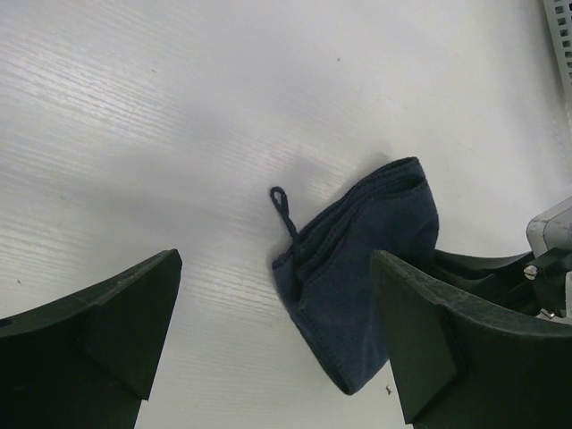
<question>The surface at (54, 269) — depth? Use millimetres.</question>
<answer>204 millimetres.</answer>
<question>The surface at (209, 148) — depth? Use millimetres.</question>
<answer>228 millimetres.</answer>
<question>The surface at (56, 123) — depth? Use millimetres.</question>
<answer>192 millimetres.</answer>
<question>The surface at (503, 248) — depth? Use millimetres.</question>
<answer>366 millimetres.</answer>
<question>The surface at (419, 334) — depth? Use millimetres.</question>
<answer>98 millimetres.</answer>
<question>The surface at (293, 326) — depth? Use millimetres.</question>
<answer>278 millimetres.</answer>
